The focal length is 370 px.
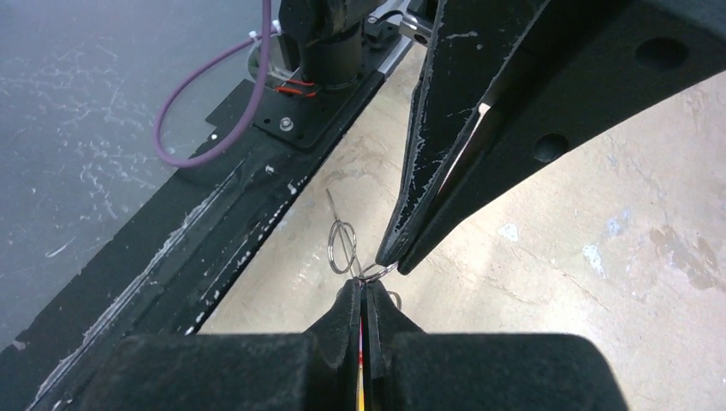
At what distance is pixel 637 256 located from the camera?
30.9cm

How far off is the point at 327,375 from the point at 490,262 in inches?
11.21

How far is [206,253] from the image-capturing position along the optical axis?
0.313 m

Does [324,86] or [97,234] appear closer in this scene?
[97,234]

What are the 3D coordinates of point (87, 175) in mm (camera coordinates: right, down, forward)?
(-265, -33, 345)

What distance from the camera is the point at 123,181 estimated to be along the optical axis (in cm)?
34.1

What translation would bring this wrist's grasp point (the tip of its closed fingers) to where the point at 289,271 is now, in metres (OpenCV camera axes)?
(-0.064, 0.025, 0.160)

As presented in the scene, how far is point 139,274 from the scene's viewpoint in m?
0.301

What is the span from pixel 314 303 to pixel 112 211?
0.202 meters

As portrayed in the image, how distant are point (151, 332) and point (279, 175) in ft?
0.539

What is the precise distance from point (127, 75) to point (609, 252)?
512 millimetres

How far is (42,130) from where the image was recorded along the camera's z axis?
0.370 metres

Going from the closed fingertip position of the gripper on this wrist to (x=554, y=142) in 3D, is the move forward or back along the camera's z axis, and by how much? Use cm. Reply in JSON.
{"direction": "back", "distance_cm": 5.3}

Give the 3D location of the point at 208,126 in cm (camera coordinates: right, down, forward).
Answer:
(-16.2, -8.4, 37.1)

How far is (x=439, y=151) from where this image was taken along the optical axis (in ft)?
0.352

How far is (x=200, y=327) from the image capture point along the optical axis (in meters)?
0.288

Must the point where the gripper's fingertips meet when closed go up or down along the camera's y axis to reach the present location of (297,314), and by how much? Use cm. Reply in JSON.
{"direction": "down", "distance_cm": 5.6}

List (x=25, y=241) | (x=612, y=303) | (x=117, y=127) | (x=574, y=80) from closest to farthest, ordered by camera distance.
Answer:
1. (x=574, y=80)
2. (x=612, y=303)
3. (x=25, y=241)
4. (x=117, y=127)

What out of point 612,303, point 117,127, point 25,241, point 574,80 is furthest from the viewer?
point 117,127

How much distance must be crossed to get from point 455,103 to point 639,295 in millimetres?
293

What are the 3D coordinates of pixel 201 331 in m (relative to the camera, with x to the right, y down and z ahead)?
(-0.131, 0.094, 0.287)

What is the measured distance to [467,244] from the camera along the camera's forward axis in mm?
316

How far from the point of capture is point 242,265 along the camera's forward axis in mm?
309

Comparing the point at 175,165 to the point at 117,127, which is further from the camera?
the point at 117,127

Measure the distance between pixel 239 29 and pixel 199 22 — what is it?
5.2 centimetres

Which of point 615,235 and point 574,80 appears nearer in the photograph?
point 574,80

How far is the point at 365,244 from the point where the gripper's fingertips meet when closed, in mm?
170
